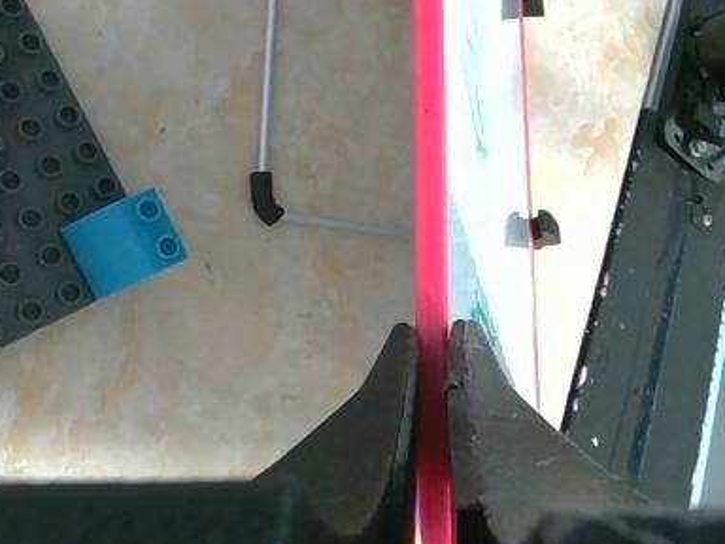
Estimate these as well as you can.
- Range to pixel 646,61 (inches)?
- Around 22.7 inches
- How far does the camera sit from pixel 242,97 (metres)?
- Around 0.397 metres
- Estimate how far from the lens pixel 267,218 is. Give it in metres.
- Around 0.389 metres
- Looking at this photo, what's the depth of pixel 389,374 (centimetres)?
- Around 11.5 centimetres
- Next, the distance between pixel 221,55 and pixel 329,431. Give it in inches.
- Around 12.9 inches
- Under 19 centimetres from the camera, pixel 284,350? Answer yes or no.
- No
